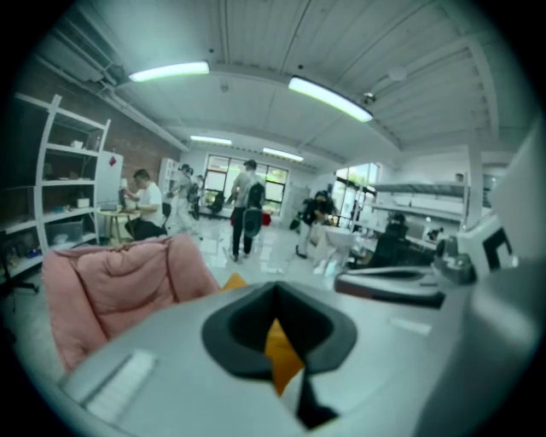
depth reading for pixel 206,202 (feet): 15
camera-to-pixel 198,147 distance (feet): 13
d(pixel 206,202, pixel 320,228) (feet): 14
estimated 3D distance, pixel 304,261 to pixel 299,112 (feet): 10
